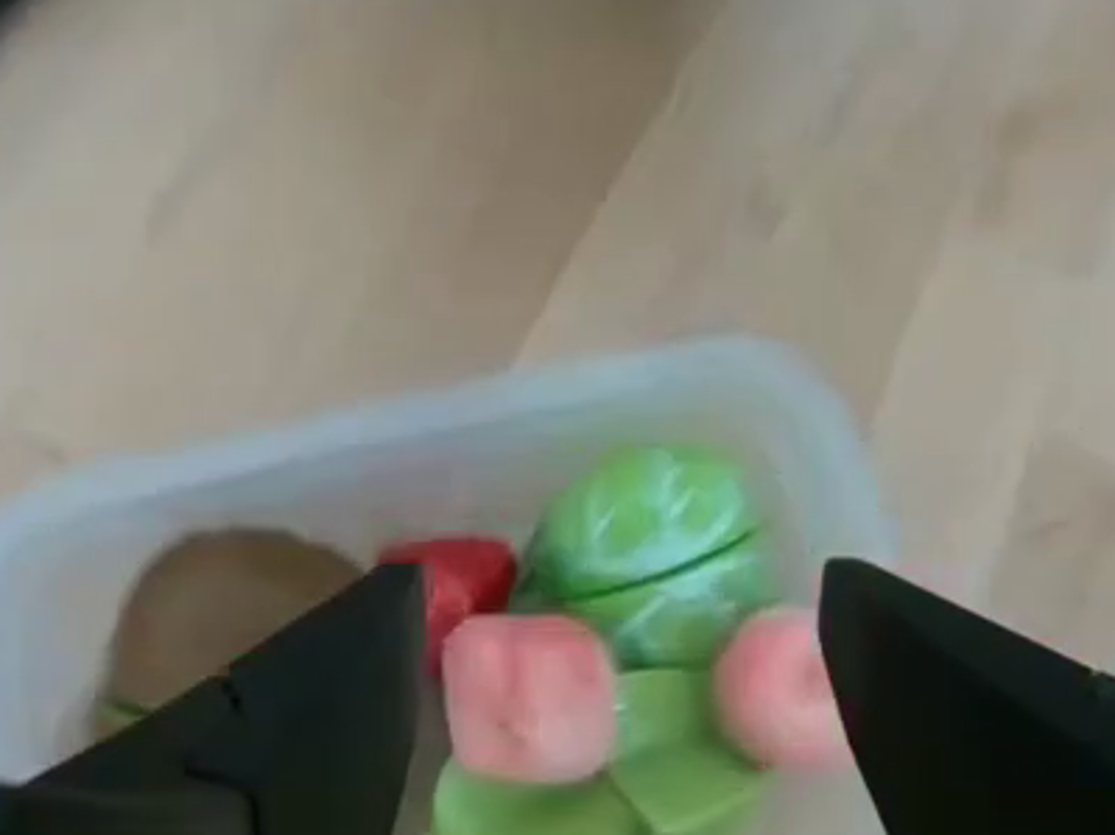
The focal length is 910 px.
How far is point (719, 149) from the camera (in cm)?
26.6
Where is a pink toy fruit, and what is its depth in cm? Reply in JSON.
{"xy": [526, 663], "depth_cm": 16.0}
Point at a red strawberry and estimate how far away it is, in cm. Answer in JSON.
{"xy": [470, 565], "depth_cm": 17.6}
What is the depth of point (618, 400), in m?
0.187
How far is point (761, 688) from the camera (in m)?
0.170
